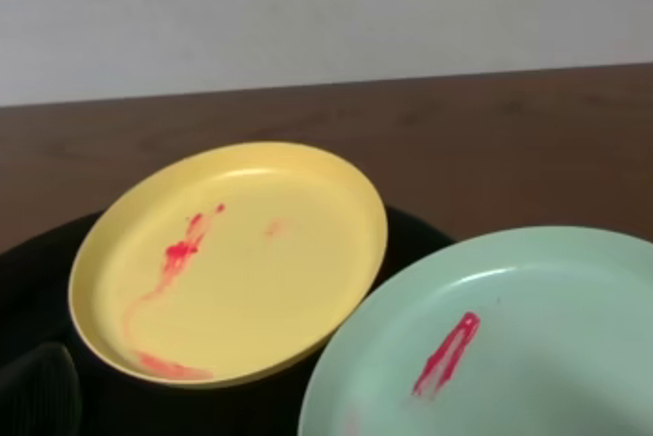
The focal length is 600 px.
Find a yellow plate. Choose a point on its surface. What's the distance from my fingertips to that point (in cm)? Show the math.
Where the fingertips would meet: pixel (355, 383), depth ≈ 9.5 cm
Yellow plate: pixel (232, 258), depth ≈ 36.3 cm
Forward = object depth - fingertip depth = 36.3 - 9.5 = 26.8 cm
Right of the fingertips ≈ -7.4 cm
Down from the fingertips ≈ 2.3 cm
Distance = sqrt(forward^2 + right^2 + down^2) = sqrt(26.8^2 + (-7.4)^2 + 2.3^2) = 27.9 cm
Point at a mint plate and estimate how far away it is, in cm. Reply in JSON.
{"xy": [548, 370], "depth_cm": 26.2}
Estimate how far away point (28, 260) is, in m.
0.38
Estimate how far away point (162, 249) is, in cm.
37.3
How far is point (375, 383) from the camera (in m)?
0.28
